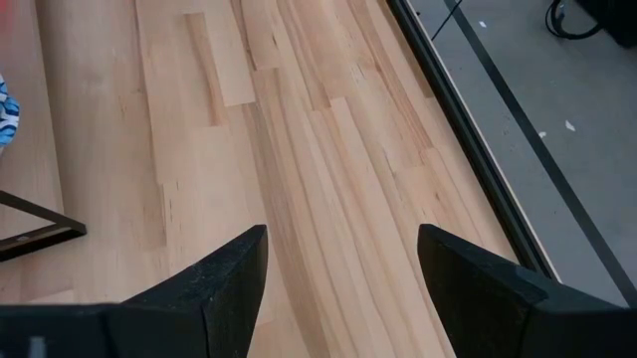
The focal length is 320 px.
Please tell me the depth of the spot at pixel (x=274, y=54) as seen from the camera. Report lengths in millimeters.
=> 464 mm
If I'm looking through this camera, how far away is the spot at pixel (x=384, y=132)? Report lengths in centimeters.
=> 43.2 cm
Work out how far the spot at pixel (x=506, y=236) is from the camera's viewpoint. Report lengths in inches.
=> 15.5 in
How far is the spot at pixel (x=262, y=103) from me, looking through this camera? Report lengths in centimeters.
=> 42.8 cm
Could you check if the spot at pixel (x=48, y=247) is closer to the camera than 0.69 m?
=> Yep
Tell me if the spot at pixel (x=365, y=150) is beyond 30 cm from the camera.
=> Yep
